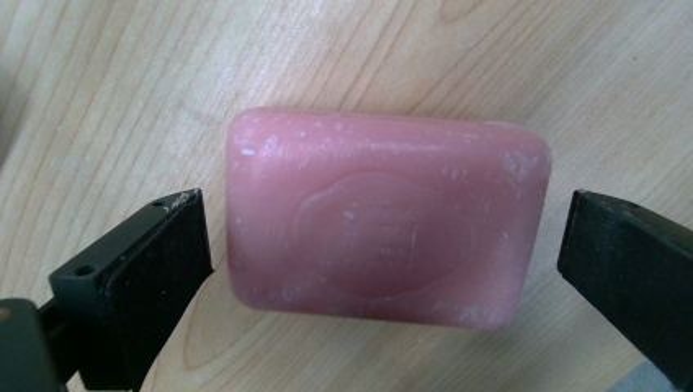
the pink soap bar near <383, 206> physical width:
4.1 cm.
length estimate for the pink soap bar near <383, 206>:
6.0 cm.
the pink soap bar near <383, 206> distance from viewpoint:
6.5 cm.
